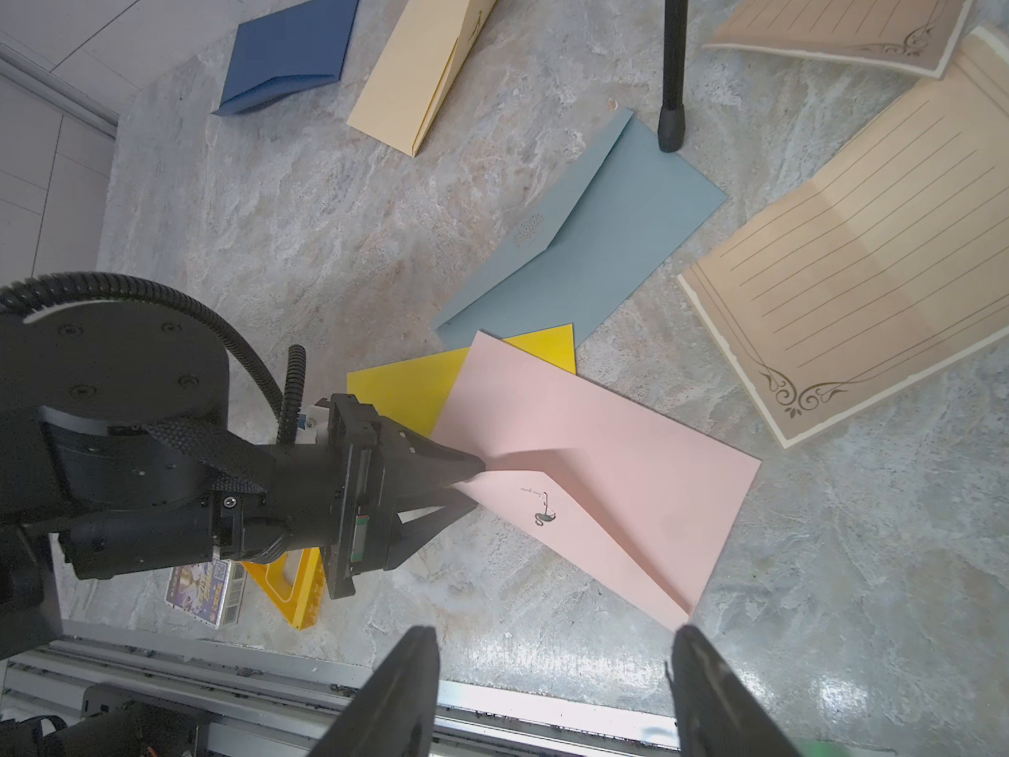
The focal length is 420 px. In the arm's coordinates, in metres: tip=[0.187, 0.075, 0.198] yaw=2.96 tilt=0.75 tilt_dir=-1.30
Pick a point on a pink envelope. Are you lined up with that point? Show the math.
Pink envelope: pixel (641, 484)
Spot straight below the gripper: (665, 544)
Error right in the image ≈ -0.013 m
Error up in the image ≈ 0.034 m
Image right, in the arm's axes = (cos(yaw), sin(yaw)) = (cos(2.96), sin(2.96)) = (-0.984, 0.181)
Image up, in the arm's axes = (-sin(yaw), cos(yaw)) = (-0.181, -0.984)
Move = error right × image right + error up × image up = -0.013 × (-0.984, 0.181) + 0.034 × (-0.181, -0.984) = (0.007, -0.036) m
Goal = tip + move = (0.187, 0.075) + (0.007, -0.036) = (0.194, 0.039) m
Distance to move = √(0.007² + (-0.036)²) = 0.037 m
Lined up (within 0.02 m)? 0.037 ≥ 0.02, so no
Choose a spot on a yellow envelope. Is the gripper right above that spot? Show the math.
Yellow envelope: pixel (406, 390)
Spot straight below the gripper: (665, 544)
Error right in the image ≈ -0.211 m
Error up in the image ≈ 0.109 m
Image right, in the arm's axes = (cos(yaw), sin(yaw)) = (cos(2.96), sin(2.96)) = (-0.984, 0.181)
Image up, in the arm's axes = (-sin(yaw), cos(yaw)) = (-0.181, -0.984)
Move = error right × image right + error up × image up = -0.211 × (-0.984, 0.181) + 0.109 × (-0.181, -0.984) = (0.188, -0.145) m
Goal = tip + move = (0.187, 0.075) + (0.188, -0.145) = (0.375, -0.070) m
Distance to move = √(0.188² + (-0.145)²) = 0.237 m
Lined up (within 0.02 m)? 0.237 ≥ 0.02, so no
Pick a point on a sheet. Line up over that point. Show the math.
Sheet: pixel (982, 209)
Spot straight below the gripper: (665, 544)
Error right in the image ≈ 0.178 m
Error up in the image ≈ 0.173 m
Image right, in the arm's axes = (cos(yaw), sin(yaw)) = (cos(2.96), sin(2.96)) = (-0.984, 0.181)
Image up, in the arm's axes = (-sin(yaw), cos(yaw)) = (-0.181, -0.984)
Move = error right × image right + error up × image up = 0.178 × (-0.984, 0.181) + 0.173 × (-0.181, -0.984) = (-0.206, -0.138) m
Goal = tip + move = (0.187, 0.075) + (-0.206, -0.138) = (-0.019, -0.063) m
Distance to move = √((-0.206)² + (-0.138)²) = 0.248 m
Lined up already (within 0.02 m)? 0.248 ≥ 0.02, so no
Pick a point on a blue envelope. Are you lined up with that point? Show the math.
Blue envelope: pixel (629, 200)
Spot straight below the gripper: (665, 544)
Error right in the image ≈ -0.015 m
Error up in the image ≈ 0.227 m
Image right, in the arm's axes = (cos(yaw), sin(yaw)) = (cos(2.96), sin(2.96)) = (-0.984, 0.181)
Image up, in the arm's axes = (-sin(yaw), cos(yaw)) = (-0.181, -0.984)
Move = error right × image right + error up × image up = -0.015 × (-0.984, 0.181) + 0.227 × (-0.181, -0.984) = (-0.026, -0.226) m
Goal = tip + move = (0.187, 0.075) + (-0.026, -0.226) = (0.161, -0.151) m
Distance to move = √((-0.026)² + (-0.226)²) = 0.227 m
Lined up (within 0.02 m)? 0.227 ≥ 0.02, so no
